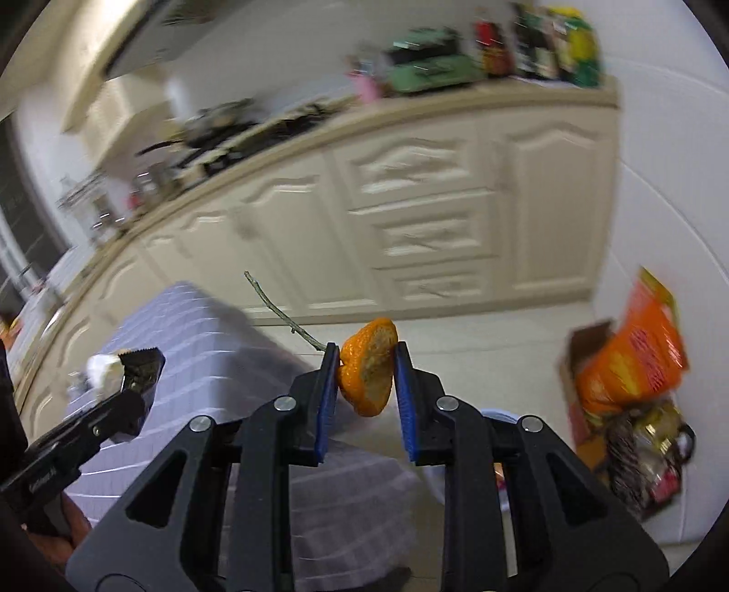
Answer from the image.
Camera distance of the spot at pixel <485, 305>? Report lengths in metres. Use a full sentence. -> From where the picture was taken, the spot at pixel <485, 305> is about 0.996 m away.
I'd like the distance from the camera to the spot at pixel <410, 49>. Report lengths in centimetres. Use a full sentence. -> From the viewpoint of this photo, the spot at pixel <410, 49> is 54.6 cm away.
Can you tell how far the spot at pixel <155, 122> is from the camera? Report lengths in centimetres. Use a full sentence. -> The z-distance from the camera to the spot at pixel <155, 122> is 119.4 cm.
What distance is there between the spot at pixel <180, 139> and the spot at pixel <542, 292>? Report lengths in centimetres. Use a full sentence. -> The direct distance between the spot at pixel <180, 139> and the spot at pixel <542, 292> works out to 156.1 cm.
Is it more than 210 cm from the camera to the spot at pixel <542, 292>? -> No.
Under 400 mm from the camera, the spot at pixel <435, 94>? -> No.
